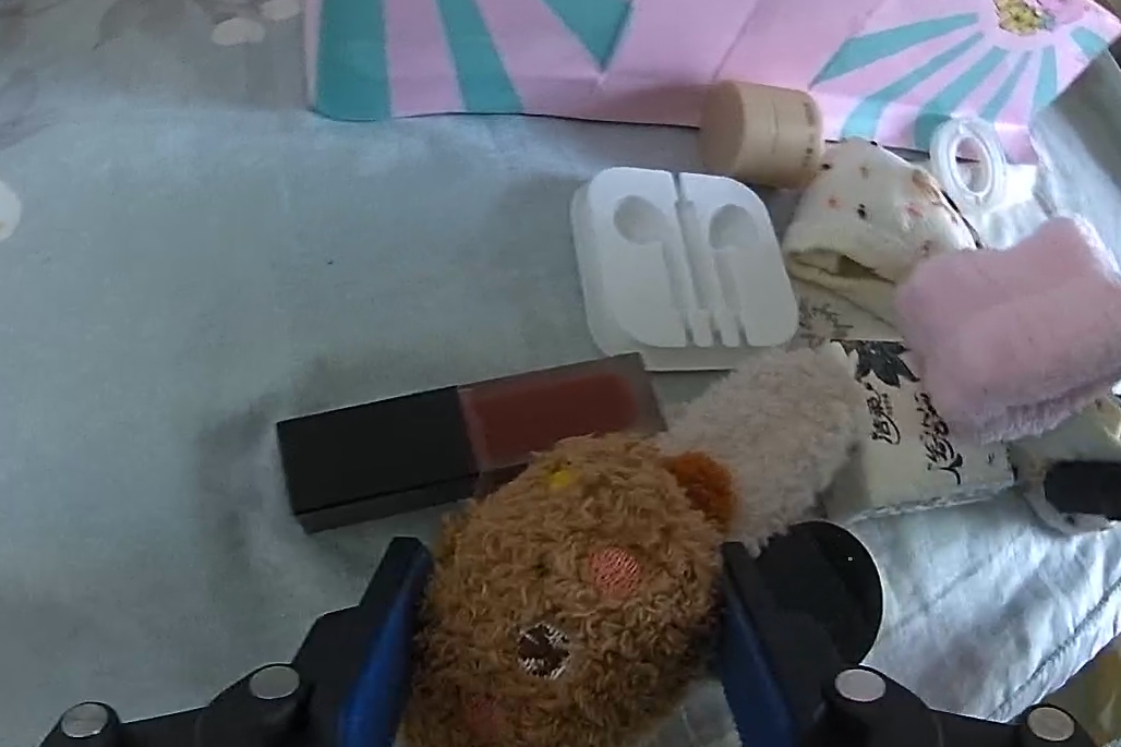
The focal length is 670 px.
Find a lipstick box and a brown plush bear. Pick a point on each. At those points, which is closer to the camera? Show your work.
Lipstick box: at (460, 446), depth ~ 14.2 cm
Brown plush bear: at (569, 626), depth ~ 10.0 cm
Depths: 10.0 < 14.2
Closer to the camera: brown plush bear
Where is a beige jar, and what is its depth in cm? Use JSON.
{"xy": [760, 130], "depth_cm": 18.0}
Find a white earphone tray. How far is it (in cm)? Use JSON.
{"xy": [684, 272], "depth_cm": 17.5}
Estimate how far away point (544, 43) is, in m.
0.16
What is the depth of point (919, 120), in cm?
21.8
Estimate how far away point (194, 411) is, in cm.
14.5
